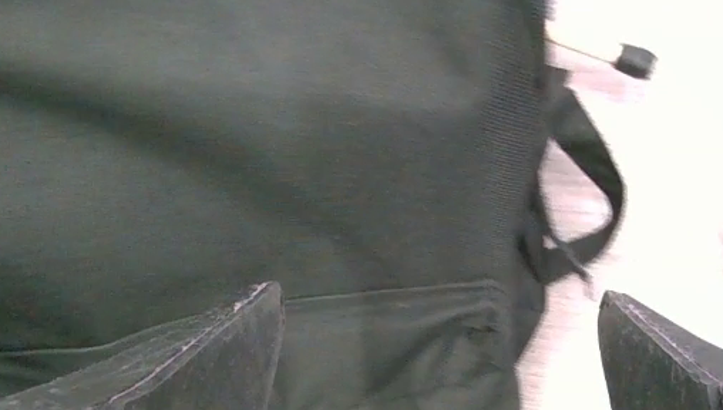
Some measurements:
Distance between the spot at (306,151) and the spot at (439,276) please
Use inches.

2.7

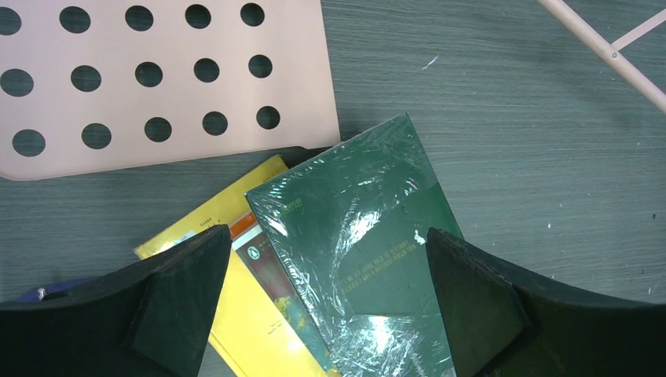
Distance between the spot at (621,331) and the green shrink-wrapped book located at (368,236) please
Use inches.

8.8

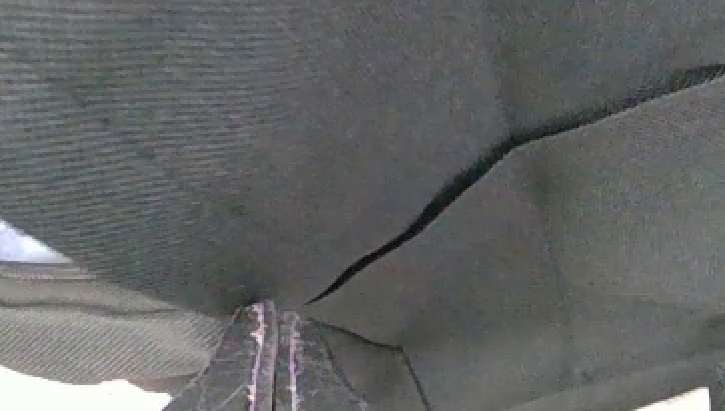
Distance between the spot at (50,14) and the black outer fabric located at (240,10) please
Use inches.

0.8

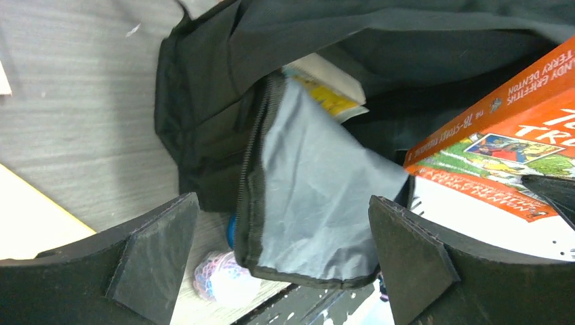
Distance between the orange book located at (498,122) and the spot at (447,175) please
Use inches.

3.7

